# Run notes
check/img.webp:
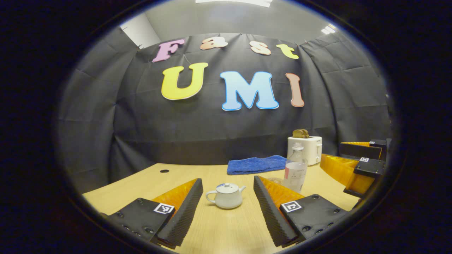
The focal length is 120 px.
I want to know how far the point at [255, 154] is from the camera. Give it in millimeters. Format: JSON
{"value_mm": 703}
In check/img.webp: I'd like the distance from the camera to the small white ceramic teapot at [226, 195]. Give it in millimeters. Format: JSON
{"value_mm": 243}
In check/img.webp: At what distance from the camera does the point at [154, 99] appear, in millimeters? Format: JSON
{"value_mm": 651}
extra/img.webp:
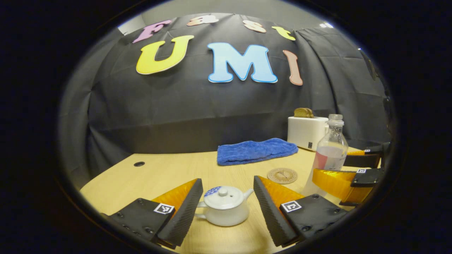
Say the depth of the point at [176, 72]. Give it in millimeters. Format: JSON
{"value_mm": 455}
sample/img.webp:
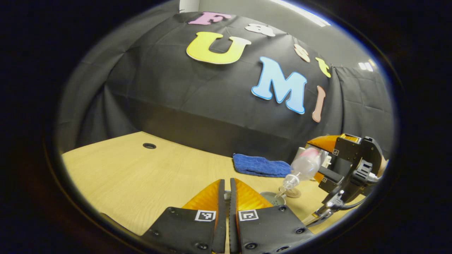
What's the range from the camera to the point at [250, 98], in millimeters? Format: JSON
{"value_mm": 540}
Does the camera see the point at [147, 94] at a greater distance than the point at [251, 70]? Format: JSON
{"value": false}
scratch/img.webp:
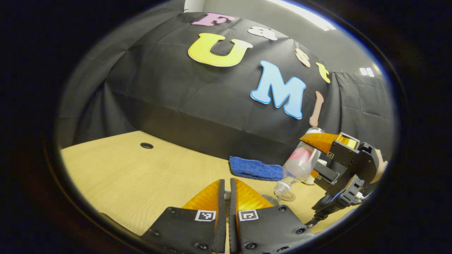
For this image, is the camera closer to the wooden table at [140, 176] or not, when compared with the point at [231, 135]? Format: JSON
{"value": true}
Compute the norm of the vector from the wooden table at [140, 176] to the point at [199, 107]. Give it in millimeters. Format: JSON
{"value_mm": 412}
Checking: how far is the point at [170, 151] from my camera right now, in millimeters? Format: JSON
{"value_mm": 440}
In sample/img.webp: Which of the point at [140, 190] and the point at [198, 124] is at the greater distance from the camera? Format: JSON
{"value": "point at [198, 124]"}
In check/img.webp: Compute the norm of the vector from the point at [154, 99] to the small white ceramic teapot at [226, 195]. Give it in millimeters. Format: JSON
{"value_mm": 785}
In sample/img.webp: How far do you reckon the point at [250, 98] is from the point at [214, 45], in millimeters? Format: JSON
{"value_mm": 418}
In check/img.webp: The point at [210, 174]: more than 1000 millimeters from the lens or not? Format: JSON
{"value": false}
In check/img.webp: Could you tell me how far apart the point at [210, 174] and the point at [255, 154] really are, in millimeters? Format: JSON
{"value_mm": 325}
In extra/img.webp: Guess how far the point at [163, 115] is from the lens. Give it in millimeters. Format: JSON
{"value_mm": 484}
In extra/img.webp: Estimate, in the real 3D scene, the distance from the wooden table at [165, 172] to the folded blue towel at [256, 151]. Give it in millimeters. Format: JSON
{"value_mm": 368}
